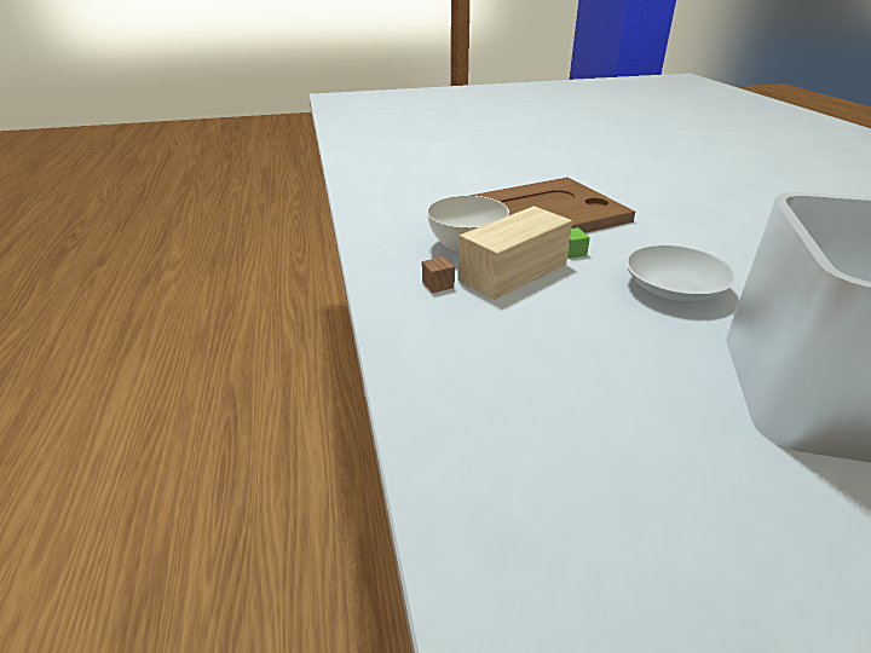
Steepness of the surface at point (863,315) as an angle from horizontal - 90°
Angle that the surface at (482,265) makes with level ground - 90°
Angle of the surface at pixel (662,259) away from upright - 46°
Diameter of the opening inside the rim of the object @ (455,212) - 10.1cm
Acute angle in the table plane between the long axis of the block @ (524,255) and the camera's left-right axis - 41°
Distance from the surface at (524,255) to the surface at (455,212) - 16.5cm
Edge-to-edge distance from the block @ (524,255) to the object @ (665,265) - 6.8cm
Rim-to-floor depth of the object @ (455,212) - 4.6cm
